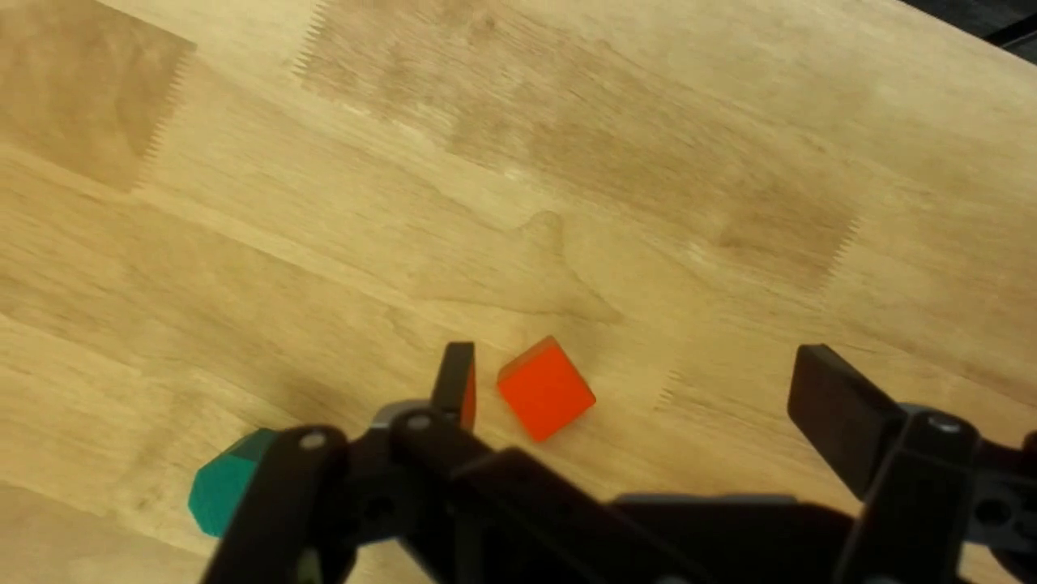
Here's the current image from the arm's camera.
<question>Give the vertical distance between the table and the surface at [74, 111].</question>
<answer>around 0.0 centimetres</answer>
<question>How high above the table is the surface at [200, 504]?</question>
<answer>around 3.8 centimetres</answer>
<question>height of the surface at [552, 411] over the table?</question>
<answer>around 2.9 centimetres</answer>
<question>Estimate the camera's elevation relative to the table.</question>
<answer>around 28.5 centimetres</answer>
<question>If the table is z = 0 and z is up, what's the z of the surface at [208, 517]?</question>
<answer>around 3.8 centimetres</answer>
